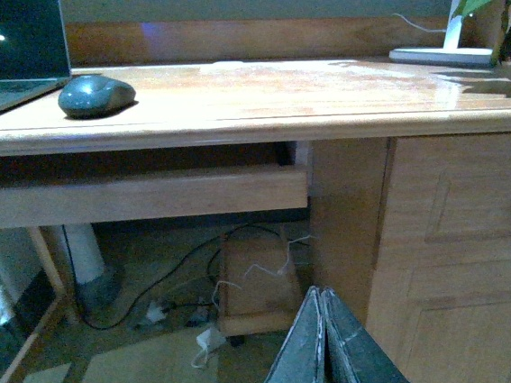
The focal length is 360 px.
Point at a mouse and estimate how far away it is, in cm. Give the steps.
Position in the image: (91, 96)
Endpoints: (59, 96), (134, 96)
Size in pixels = 134 − 59 = 75 px
Real size ≈ 7.9 cm
Distance from the camera = focal length × real size / size in pixels = 360 × 7.9 / 75 = 37.9 cm
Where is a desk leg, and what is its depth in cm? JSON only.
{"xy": [47, 238], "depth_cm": 99.1}
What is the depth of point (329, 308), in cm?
8.8
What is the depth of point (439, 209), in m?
0.446
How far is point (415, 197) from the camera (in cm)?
43.3
